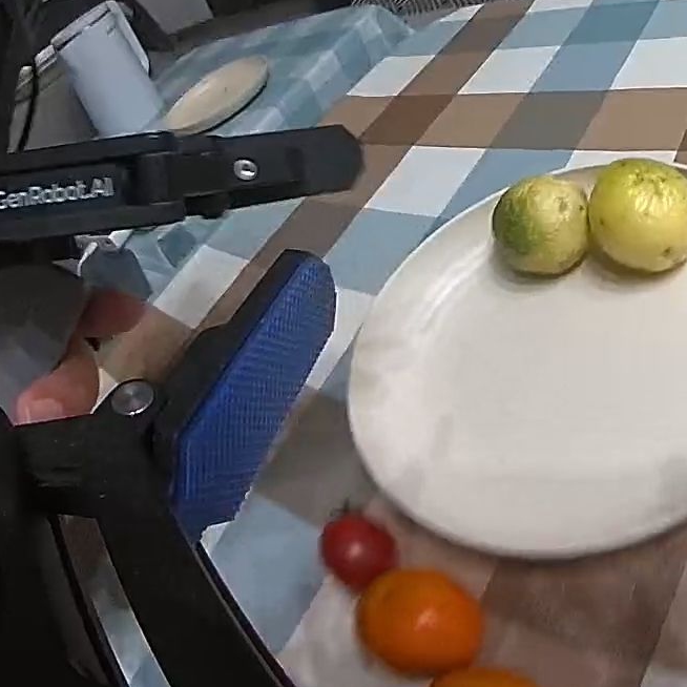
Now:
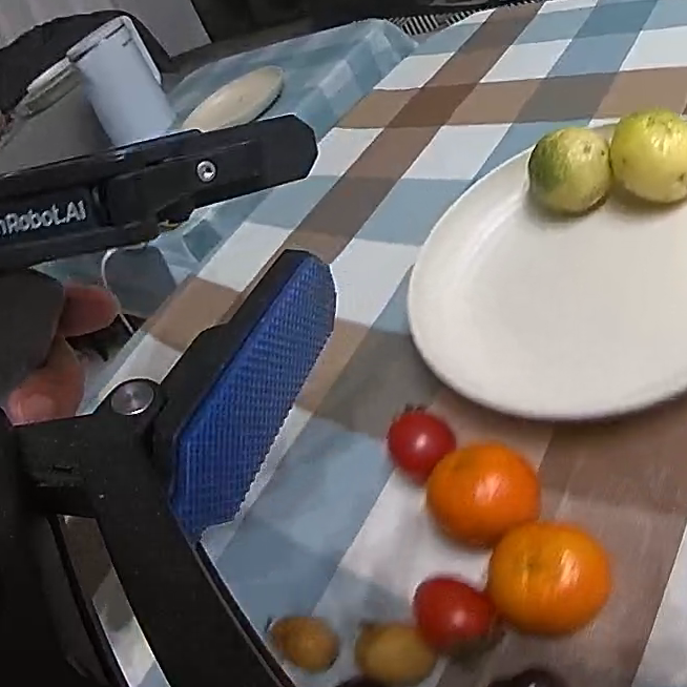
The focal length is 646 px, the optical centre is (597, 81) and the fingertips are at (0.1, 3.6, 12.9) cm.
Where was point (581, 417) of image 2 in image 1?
[534, 554]
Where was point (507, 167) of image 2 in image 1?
[475, 212]
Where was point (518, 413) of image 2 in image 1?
[462, 541]
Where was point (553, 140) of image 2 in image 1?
[521, 195]
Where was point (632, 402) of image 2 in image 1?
[596, 543]
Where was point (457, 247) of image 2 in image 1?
[408, 310]
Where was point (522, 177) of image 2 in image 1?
[487, 230]
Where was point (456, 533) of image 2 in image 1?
[392, 662]
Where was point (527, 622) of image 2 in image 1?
out of view
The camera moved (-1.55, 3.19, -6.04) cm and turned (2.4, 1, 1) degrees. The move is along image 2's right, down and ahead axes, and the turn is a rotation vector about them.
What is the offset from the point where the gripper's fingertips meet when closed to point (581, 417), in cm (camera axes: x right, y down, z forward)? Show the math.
Same point in image 1: (534, 554)
Lens distortion: too large to triangulate
Depth ≈ 22.5 cm
Right of the camera ≈ -0.6 cm
Down from the camera ≈ 12.9 cm
From the fingertips = (right, down, depth) - fingertips = (-0.6, 12.9, 22.5) - (0.1, 3.6, 12.9) = (-0.7, 9.3, 9.6) cm
Would the fingertips close on that exact spot? no
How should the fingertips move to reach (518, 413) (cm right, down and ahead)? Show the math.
Same point in image 1: (462, 541)
Lens distortion: too large to triangulate
Depth ≈ 23.3 cm
Right of the camera ≈ -3.2 cm
Down from the camera ≈ 13.3 cm
From the fingertips = (right, down, depth) - fingertips = (-3.2, 13.3, 23.3) - (0.1, 3.6, 12.9) = (-3.3, 9.7, 10.4) cm
Would the fingertips close on that exact spot? no
